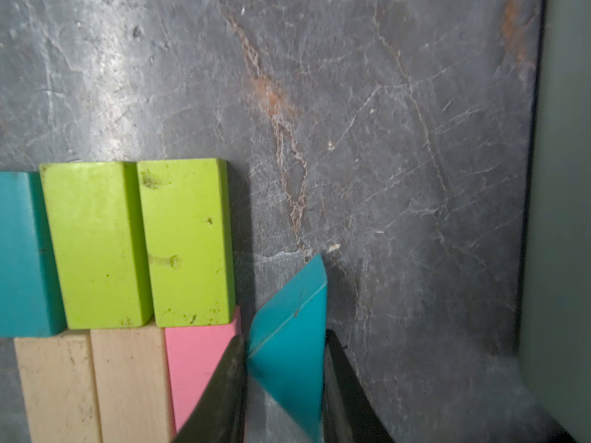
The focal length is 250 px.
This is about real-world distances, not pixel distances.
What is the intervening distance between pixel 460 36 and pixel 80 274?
0.173 meters

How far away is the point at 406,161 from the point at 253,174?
0.065 m

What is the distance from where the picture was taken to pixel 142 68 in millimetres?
92

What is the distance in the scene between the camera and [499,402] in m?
0.136

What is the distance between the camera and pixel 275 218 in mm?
107

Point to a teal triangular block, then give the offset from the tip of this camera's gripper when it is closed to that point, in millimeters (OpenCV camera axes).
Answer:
(291, 345), offset (4, -11, -15)

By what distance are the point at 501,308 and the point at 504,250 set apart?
1.07 inches

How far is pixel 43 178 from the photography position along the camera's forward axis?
3.24 inches

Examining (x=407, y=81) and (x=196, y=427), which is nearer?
(x=196, y=427)

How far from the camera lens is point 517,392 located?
13.6 cm

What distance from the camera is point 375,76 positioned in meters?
0.101

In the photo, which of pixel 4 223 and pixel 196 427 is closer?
pixel 196 427

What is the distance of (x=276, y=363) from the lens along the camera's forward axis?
0.269ft

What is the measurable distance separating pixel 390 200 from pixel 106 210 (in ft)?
0.372

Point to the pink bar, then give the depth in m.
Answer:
(195,364), 0.101 m

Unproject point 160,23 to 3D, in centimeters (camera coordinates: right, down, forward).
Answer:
(-5.2, -7.1, 9.0)

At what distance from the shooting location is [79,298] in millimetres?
91

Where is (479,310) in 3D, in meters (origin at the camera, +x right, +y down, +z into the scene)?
(0.087, 0.039, 0.125)

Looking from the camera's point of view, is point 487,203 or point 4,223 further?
point 487,203
